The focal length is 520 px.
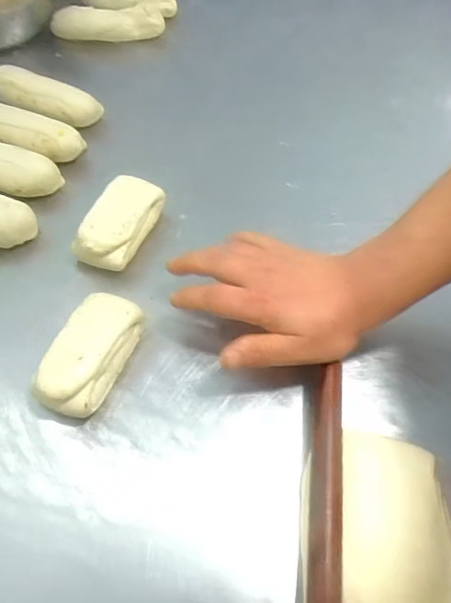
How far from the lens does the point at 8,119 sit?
0.536 meters

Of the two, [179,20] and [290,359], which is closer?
[290,359]

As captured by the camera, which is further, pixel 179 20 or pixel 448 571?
pixel 179 20

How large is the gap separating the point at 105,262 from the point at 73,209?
0.112 meters

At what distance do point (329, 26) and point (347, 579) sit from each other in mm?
707

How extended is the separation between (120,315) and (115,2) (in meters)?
0.485

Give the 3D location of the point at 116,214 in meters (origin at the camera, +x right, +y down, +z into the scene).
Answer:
(-0.098, -0.079, 0.473)

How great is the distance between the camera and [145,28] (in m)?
0.663

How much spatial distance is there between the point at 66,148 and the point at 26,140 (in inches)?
1.59

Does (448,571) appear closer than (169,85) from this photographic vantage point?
Yes

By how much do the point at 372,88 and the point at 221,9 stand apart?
0.243 m

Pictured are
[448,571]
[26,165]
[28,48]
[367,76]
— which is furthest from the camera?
[367,76]

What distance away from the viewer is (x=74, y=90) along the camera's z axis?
1.853 ft

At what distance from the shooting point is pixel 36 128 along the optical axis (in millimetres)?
529

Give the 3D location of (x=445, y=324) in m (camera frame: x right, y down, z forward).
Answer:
(0.228, 0.024, 0.525)

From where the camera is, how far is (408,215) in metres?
0.354

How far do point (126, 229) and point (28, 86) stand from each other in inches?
9.27

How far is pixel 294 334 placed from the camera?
38.0 cm

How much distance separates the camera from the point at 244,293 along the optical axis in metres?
0.394

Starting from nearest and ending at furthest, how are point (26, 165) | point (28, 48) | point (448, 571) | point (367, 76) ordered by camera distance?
point (448, 571) < point (26, 165) < point (28, 48) < point (367, 76)

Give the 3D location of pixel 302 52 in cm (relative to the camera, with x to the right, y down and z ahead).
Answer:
(11.0, -35.5, 71.0)

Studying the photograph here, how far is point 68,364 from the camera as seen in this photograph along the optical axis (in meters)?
0.393

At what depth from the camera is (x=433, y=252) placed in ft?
1.133
